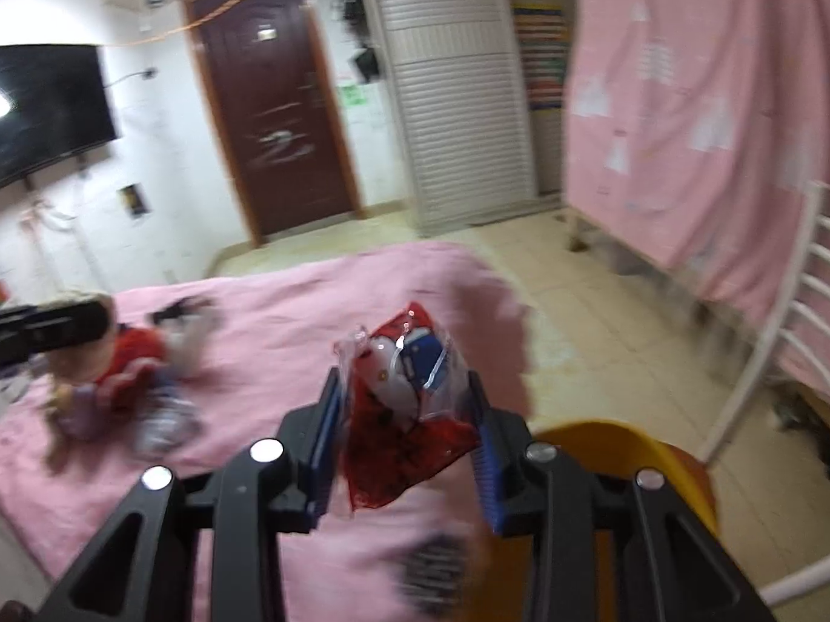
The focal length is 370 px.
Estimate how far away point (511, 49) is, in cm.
171.1
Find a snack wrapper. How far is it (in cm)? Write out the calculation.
Location: (404, 372)
Edges: (347, 413), (468, 392)
Span in pixels = √((468 - 347)² + (413 - 392)²) = 123 px
True span ≈ 3.3 cm
Depth = focal length × true span / span in pixels = 370 × 3.3 / 123 = 9.9 cm
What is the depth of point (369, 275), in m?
0.349
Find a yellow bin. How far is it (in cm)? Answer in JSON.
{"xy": [603, 446], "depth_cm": 30.0}
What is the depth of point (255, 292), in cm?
38.6
